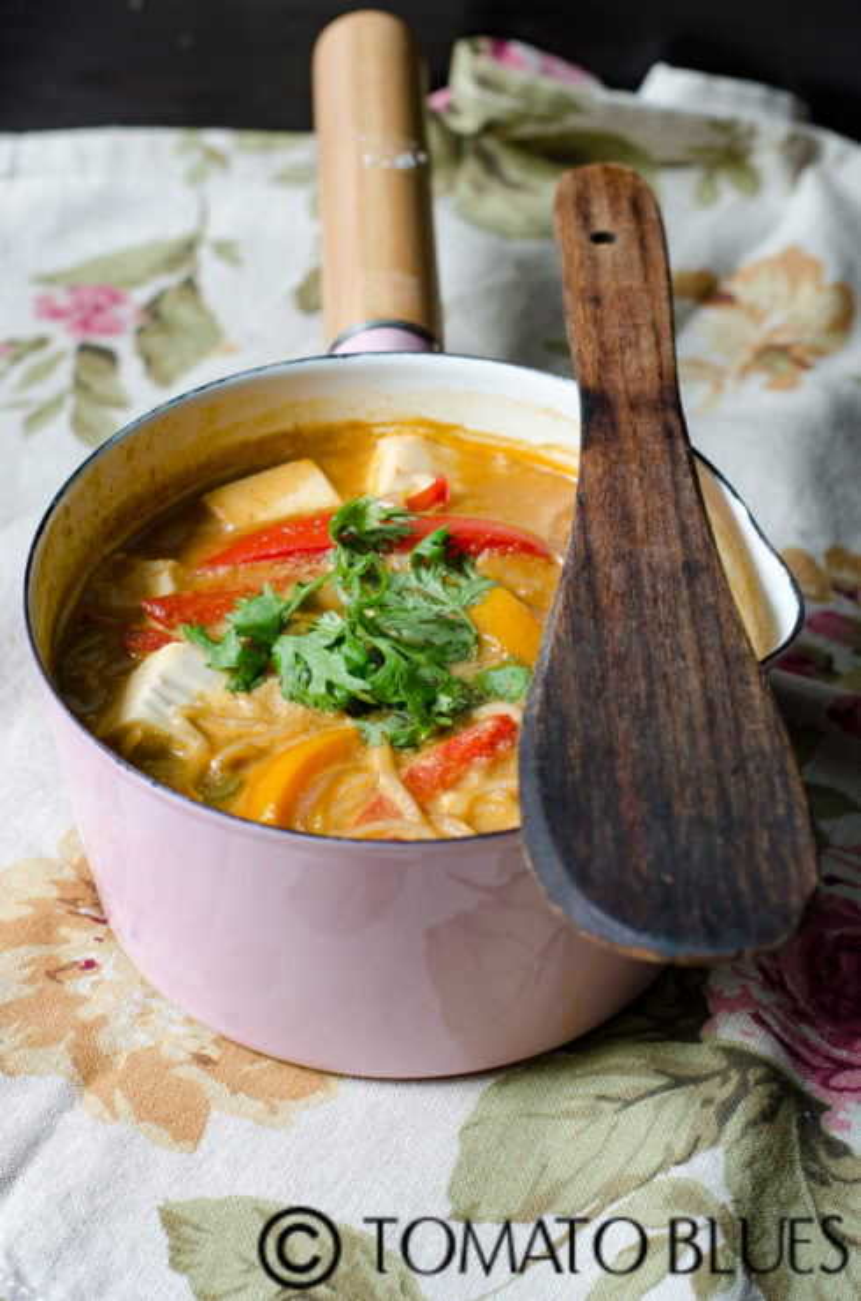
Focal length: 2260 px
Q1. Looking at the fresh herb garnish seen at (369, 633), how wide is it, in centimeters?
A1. about 7.4 centimeters

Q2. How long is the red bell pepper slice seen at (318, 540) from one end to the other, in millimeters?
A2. about 82 millimeters

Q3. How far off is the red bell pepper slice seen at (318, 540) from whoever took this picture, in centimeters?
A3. about 53.5 centimeters

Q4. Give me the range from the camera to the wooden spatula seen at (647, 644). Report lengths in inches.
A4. about 16.9 inches

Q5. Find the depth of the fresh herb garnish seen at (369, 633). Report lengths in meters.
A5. about 0.490 meters

